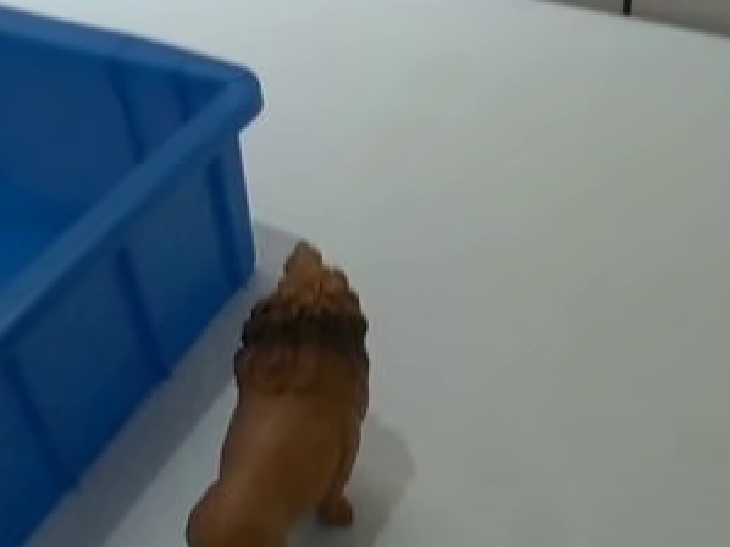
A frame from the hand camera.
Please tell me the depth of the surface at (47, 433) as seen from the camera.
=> 0.259 m
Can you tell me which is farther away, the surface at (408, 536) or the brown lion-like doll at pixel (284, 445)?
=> the surface at (408, 536)
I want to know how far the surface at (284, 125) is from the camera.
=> 0.423 m
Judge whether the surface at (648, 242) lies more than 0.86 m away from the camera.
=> nope
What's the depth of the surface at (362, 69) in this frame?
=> 0.454 m
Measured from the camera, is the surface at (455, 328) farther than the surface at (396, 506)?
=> yep
